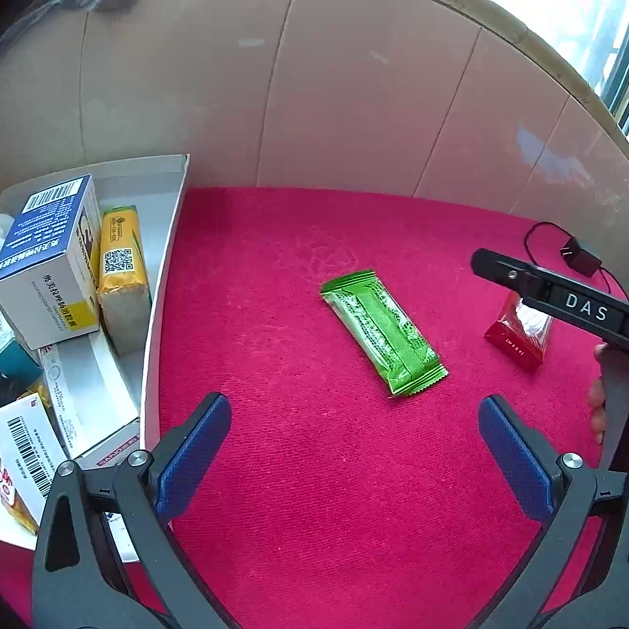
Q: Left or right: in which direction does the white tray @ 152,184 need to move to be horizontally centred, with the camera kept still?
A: right
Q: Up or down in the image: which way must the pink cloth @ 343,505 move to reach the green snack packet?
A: up
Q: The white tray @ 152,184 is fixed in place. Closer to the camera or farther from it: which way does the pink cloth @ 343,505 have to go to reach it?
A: farther
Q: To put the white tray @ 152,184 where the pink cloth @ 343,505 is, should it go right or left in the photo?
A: right
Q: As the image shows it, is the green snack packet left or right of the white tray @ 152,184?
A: right
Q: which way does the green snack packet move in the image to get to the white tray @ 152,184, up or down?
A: up
